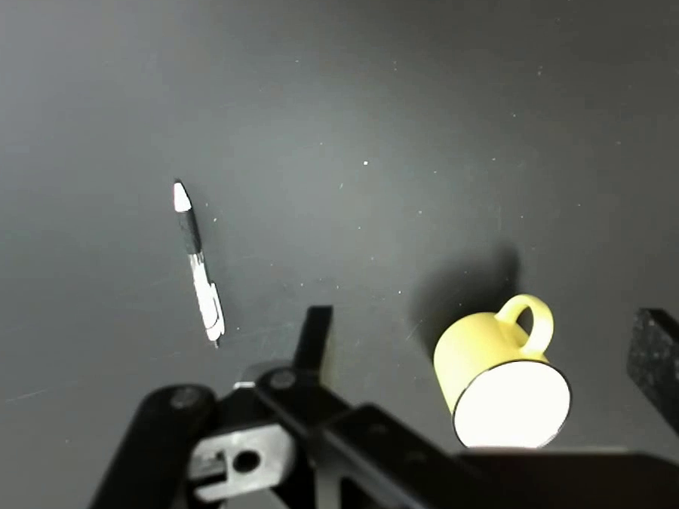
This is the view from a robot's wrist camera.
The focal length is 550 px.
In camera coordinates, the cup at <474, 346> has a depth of 0.431 m.
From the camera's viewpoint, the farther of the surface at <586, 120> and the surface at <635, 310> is the surface at <635, 310>.
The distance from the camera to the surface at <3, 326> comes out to 0.446 m.
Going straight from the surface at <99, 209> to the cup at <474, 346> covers 0.299 m.
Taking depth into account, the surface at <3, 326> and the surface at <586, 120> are 0.477 m apart.
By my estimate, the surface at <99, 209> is 0.416 m from the camera.
